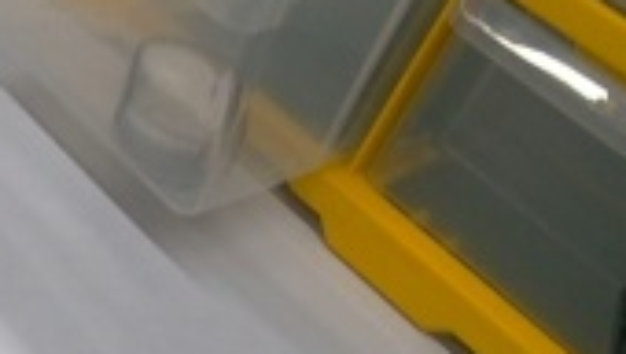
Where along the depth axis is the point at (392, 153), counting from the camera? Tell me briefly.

The point at (392, 153) lies at roughly 11.8in from the camera.

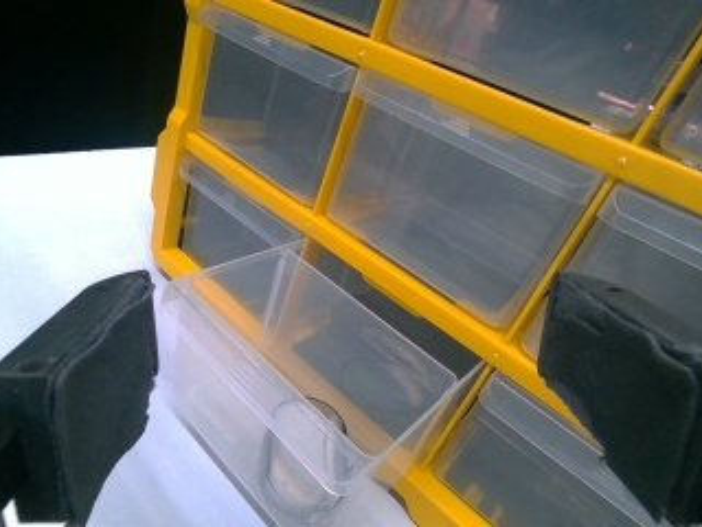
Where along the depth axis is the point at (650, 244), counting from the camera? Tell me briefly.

The point at (650, 244) lies at roughly 6.8in from the camera.

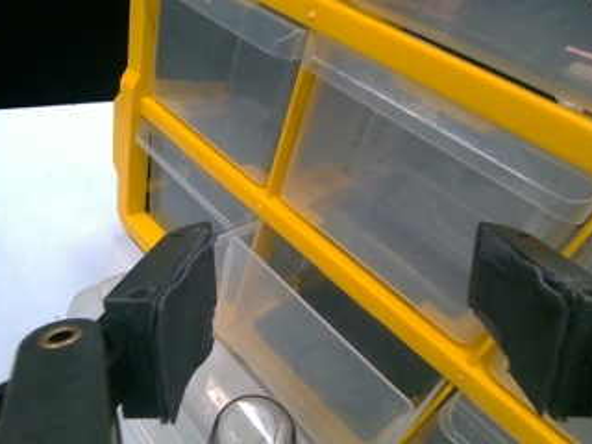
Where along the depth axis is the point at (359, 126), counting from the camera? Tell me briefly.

The point at (359, 126) lies at roughly 6.4in from the camera.

